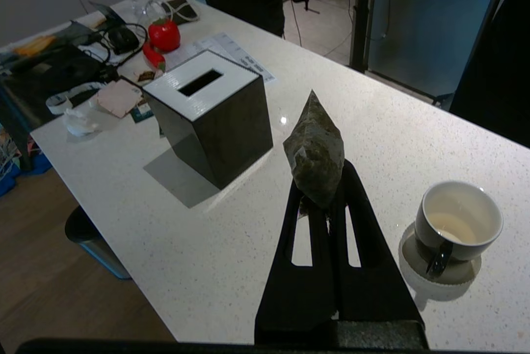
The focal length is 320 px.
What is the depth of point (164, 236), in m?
0.487
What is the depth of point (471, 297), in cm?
39.2
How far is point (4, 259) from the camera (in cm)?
149.9
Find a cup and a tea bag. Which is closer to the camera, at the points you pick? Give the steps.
Cup: at (460, 215), depth ~ 40.0 cm
Tea bag: at (313, 143), depth ~ 9.5 cm
Compare the depths: 9.5 < 40.0
Closer to the camera: tea bag
